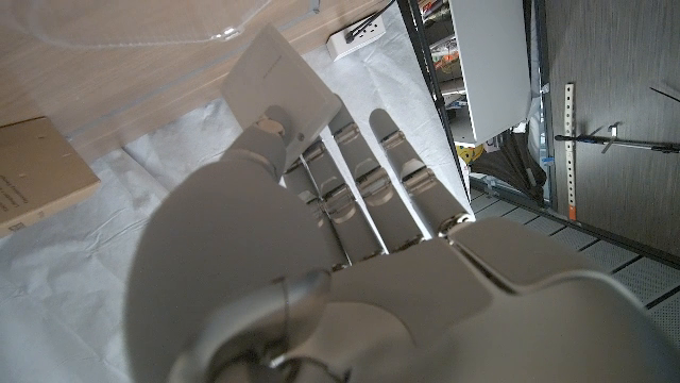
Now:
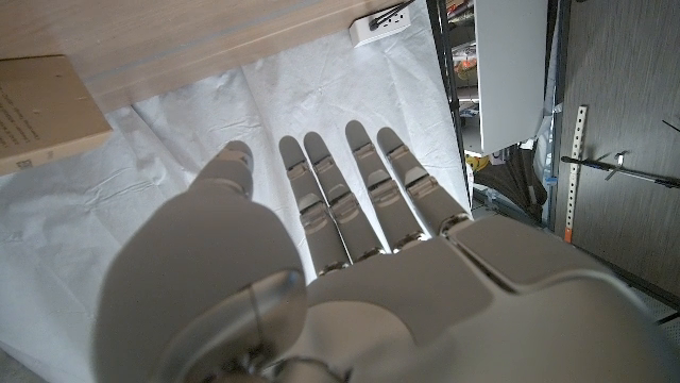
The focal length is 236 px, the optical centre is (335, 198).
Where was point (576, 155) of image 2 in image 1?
[569, 133]
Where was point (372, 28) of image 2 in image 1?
[348, 40]
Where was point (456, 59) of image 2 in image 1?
[438, 54]
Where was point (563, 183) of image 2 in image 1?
[560, 161]
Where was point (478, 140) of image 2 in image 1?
[470, 131]
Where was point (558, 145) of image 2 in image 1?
[550, 125]
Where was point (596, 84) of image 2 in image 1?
[579, 60]
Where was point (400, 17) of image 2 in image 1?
[374, 26]
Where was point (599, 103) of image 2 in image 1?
[585, 79]
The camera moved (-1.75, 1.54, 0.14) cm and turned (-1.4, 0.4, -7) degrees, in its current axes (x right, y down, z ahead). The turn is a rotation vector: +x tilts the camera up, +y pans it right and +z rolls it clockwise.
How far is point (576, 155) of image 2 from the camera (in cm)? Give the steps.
Same point in image 1: (569, 133)
Lens distortion: small
Corrected for the turn = (569, 133) rotated by (1.4, -0.4, 7) degrees = (574, 156)
Shift in x = 574 − 576 = -2 px, too small to triangulate
Depth by eye ≈ 160.9 cm
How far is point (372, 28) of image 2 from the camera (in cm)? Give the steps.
Same point in image 1: (348, 40)
Lens distortion: small, but non-square pixels can throw off triangulation
Depth by eye ≈ 60.0 cm
